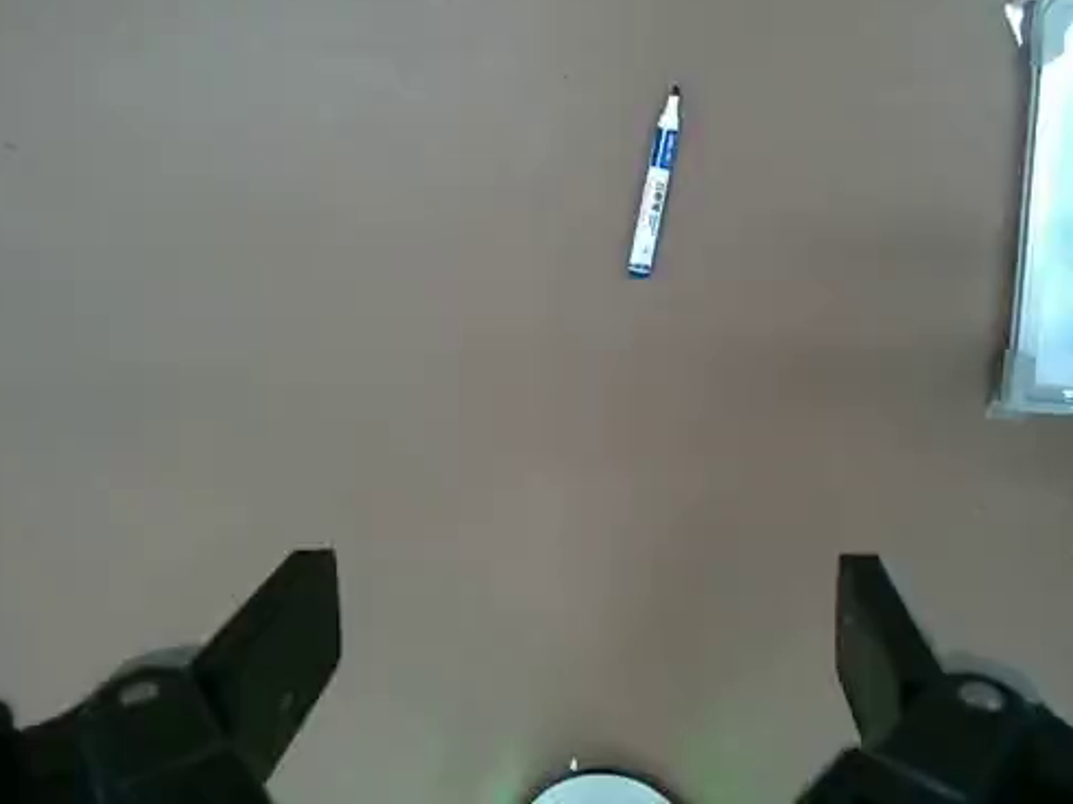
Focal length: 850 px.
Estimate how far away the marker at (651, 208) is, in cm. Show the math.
Physical size ≈ 13.6 cm
Edge pixels: (637, 277), (677, 89)
Apparent size = √((677 - 637)² + (277 - 89)²) = 192 px
Depth = focal length · physical size / apparent size = 850 · 13.6 / 192 = 60.2 cm
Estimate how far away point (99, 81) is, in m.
0.604
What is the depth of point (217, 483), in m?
0.657
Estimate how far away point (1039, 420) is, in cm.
63.7
